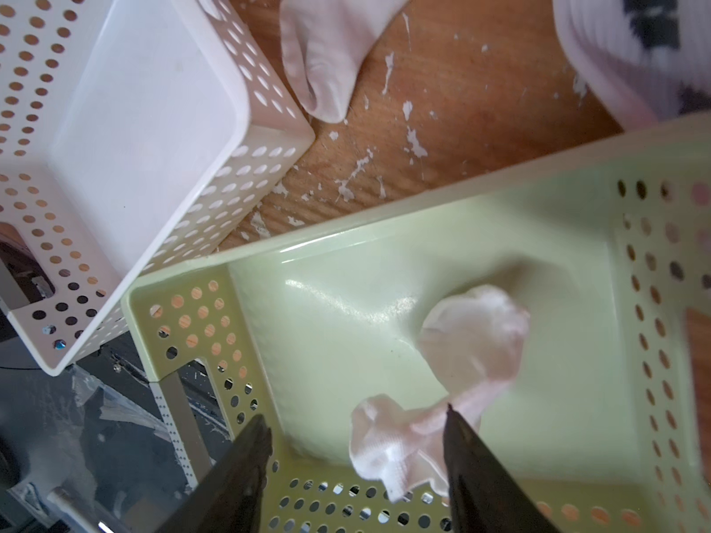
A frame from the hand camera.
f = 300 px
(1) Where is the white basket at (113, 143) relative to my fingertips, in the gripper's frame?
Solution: left: 22.9cm, up: 5.4cm, forward: 22.8cm
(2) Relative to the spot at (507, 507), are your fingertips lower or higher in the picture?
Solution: higher
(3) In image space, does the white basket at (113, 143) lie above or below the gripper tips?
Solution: above
